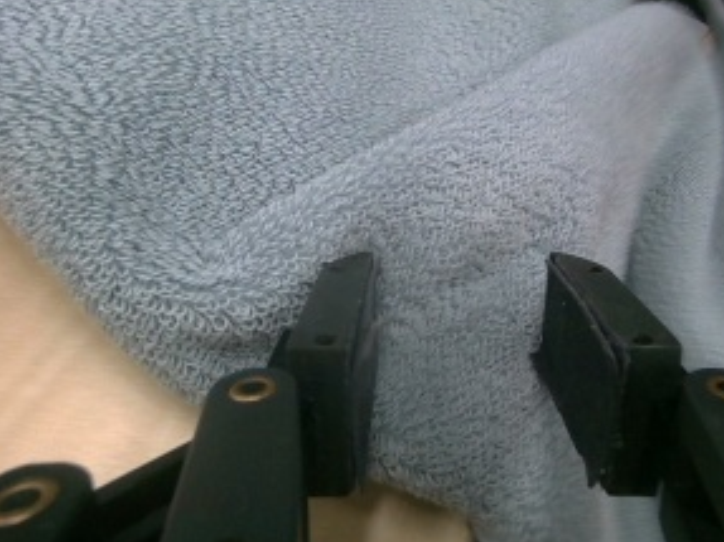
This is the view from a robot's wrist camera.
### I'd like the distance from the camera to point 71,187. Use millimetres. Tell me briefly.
Point 71,187 is at a depth of 103 mm.

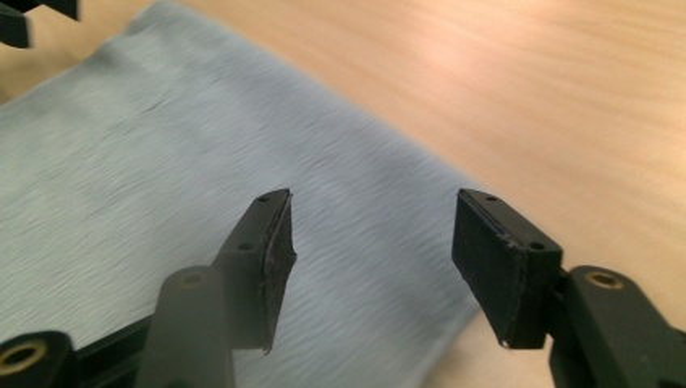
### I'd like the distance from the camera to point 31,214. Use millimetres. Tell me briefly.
Point 31,214 is at a depth of 216 mm.

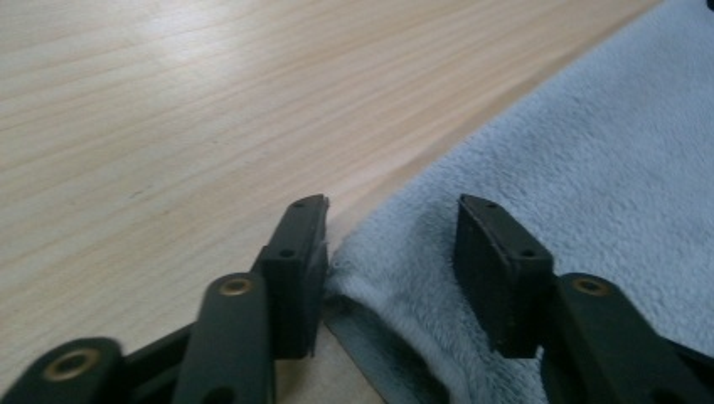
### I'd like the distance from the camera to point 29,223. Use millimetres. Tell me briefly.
Point 29,223 is at a depth of 104 mm.

